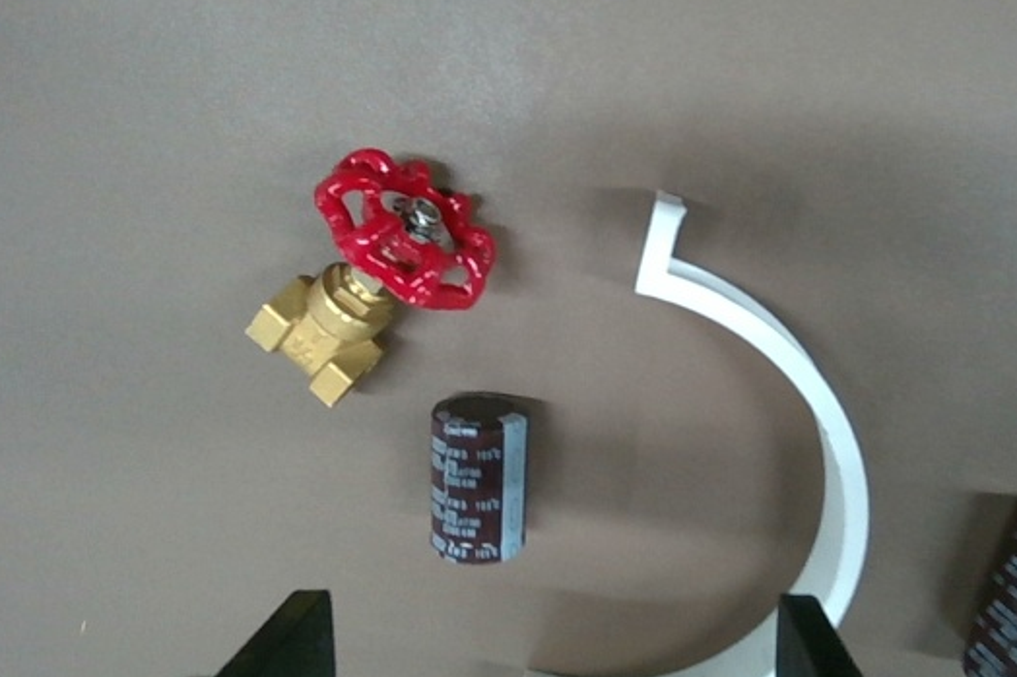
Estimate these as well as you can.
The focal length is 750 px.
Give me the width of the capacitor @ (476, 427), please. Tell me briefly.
Looks like 1.1 inches.

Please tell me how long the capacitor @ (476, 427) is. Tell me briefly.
2.0 inches, roughly.

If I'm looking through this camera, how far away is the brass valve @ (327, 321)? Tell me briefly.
8.3 inches from the camera.

